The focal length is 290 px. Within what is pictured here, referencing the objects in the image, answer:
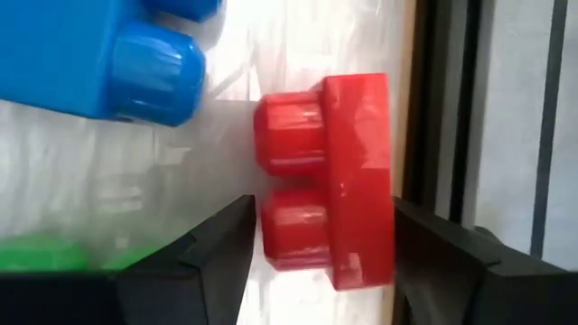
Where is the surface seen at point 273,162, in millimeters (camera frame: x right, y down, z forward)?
(-4, 0, 86)

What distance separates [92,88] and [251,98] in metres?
0.051

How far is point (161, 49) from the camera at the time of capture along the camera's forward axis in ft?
0.238

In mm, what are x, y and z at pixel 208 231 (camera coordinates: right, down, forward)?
(-20, 18, 74)

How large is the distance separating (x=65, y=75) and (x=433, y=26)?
0.401 feet

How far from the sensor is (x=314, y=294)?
119 millimetres

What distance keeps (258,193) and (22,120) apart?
3.15 inches

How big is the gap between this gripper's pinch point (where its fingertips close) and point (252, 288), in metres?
0.039

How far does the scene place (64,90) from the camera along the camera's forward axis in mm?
69

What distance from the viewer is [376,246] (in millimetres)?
84

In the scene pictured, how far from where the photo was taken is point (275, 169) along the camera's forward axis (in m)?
0.088

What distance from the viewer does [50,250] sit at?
0.087 metres

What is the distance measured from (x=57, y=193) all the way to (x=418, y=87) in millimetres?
137

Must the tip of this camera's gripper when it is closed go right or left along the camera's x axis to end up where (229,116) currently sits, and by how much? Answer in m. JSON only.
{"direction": "left", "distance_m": 0.032}

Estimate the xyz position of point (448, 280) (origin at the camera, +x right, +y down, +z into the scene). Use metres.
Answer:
(0.037, 0.028, 0.068)

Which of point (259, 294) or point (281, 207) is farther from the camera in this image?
point (259, 294)

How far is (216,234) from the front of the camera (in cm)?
7.2

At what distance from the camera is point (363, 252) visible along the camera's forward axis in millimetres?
84

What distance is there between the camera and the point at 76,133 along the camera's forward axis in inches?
3.77

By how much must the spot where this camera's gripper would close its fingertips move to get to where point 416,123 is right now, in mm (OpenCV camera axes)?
(41, -34, 8)

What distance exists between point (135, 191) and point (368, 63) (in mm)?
99

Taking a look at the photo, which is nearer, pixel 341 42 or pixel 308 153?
pixel 308 153

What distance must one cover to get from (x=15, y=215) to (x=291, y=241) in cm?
9.0

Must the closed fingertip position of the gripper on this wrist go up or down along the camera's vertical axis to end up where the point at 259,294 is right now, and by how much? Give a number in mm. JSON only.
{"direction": "down", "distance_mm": 33}

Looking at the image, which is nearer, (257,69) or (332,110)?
(332,110)
